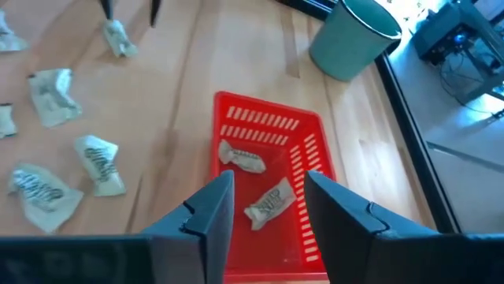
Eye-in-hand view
(1) For alignment with the pale green-and-white crinkly packet @ 58,110, is a left correction of the hand required? Answer yes or no.
Solution: Yes.
(2) on the wrist cam picture how far up or down is the pale green-and-white crinkly packet @ 58,110 from where the fingers aim
Use centimeters.
Solution: up: 0.3
(3) How far ahead along the tool axis is the red basket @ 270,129 from the TCP (centimeters)?
Solution: 16.0
